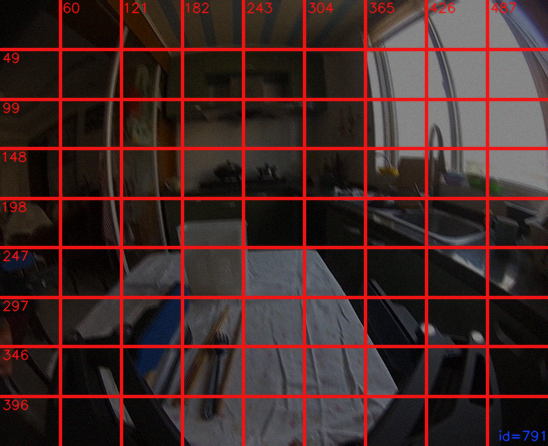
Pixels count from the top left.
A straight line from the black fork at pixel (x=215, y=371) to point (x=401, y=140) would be 1.80 m long.
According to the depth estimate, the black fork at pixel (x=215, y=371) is 0.25 m from the camera.
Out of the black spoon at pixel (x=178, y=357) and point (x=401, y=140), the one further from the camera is point (x=401, y=140).
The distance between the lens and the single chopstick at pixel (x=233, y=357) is 0.28 m.
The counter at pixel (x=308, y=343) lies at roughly 0.31 m from the camera.
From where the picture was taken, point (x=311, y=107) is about 2.04 m away.
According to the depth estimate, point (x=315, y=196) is 1.37 m from the camera.
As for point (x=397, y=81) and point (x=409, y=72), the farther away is point (x=397, y=81).
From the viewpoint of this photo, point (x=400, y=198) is 1.09 m away.
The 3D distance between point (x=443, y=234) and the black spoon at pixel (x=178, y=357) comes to 1.09 m.
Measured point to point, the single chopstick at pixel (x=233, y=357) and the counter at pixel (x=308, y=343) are 0.13 m apart.
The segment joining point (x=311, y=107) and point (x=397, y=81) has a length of 1.05 m.
